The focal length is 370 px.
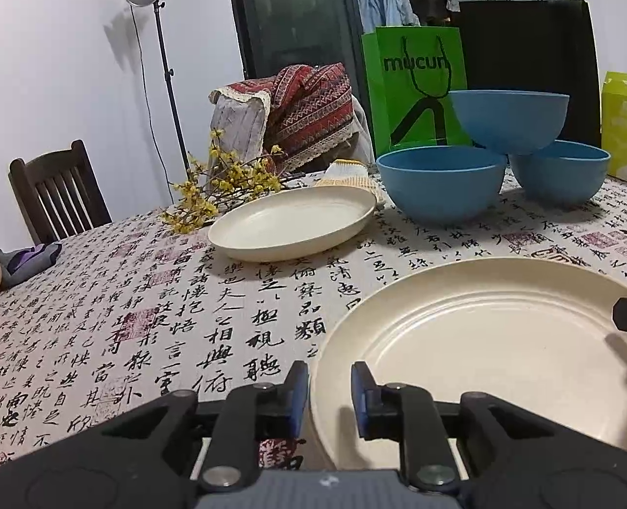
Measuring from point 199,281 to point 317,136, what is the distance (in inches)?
35.81

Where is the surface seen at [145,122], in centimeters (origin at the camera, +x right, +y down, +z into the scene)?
(-91.7, -72.9, 176.7)

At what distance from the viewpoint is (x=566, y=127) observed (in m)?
0.540

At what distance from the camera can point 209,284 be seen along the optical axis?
1.198 ft

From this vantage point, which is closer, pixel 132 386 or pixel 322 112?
pixel 132 386

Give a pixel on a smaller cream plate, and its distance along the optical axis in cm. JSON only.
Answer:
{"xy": [292, 223], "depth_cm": 48.3}

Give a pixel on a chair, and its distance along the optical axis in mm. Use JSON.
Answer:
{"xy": [57, 188], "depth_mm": 930}

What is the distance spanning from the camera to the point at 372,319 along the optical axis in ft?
0.711

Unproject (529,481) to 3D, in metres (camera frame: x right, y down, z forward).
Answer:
(0.038, 0.039, 0.047)

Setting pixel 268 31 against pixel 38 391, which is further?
pixel 268 31

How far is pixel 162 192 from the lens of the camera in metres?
1.902

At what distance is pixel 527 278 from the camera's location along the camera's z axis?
22.3 centimetres

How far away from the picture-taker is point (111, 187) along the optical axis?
1375 mm

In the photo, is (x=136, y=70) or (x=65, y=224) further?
(x=136, y=70)

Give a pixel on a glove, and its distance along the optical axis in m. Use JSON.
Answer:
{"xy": [348, 176], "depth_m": 0.614}

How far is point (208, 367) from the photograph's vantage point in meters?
0.242

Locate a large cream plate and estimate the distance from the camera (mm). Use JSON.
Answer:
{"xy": [506, 355], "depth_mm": 188}

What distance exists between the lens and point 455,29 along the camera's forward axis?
22.46 inches

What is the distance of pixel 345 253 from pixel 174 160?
5.493ft

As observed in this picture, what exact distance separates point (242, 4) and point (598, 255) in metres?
2.157

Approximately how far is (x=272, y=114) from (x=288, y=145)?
12.3 centimetres
